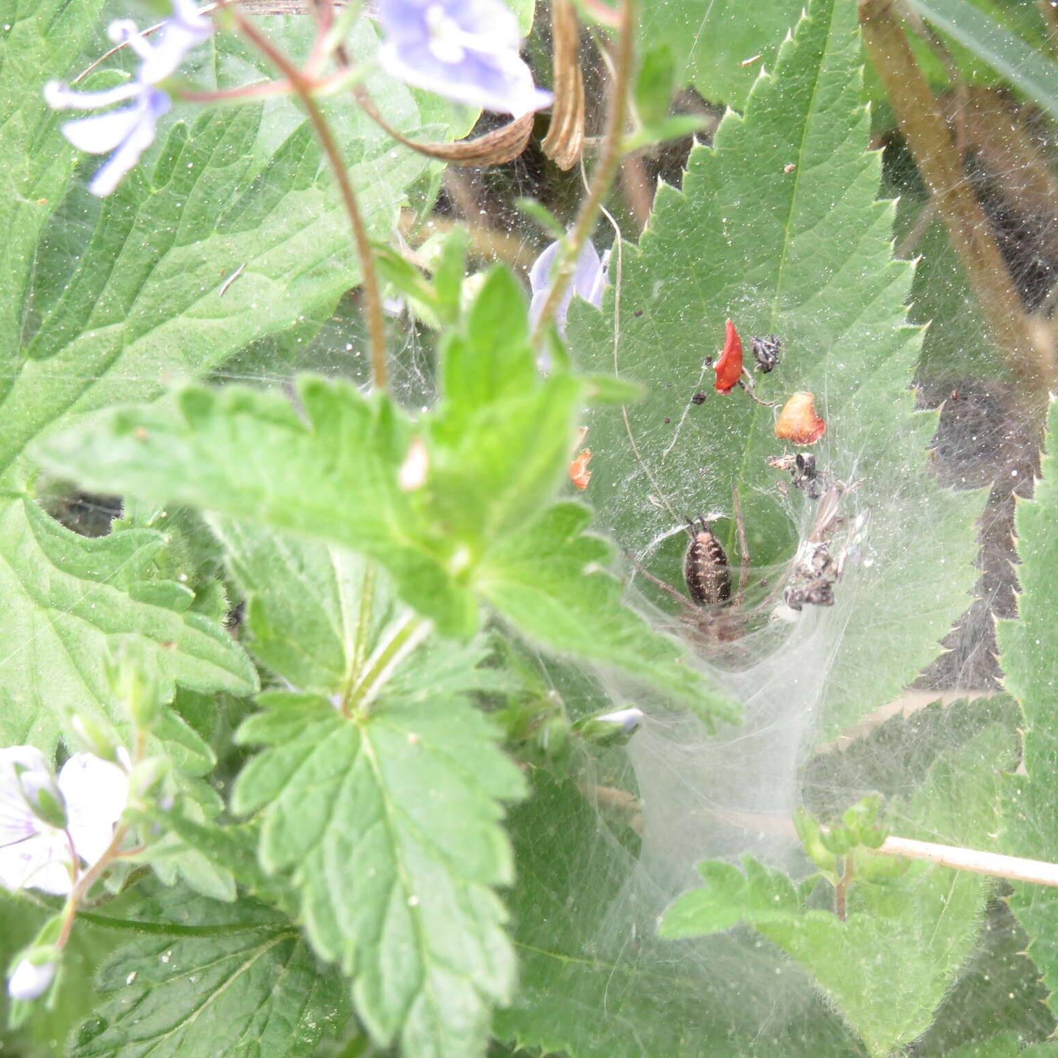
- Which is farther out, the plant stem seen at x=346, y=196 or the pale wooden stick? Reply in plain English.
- Probably the pale wooden stick.
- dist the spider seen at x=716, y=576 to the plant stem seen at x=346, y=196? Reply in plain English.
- Best guess: 66 millimetres.
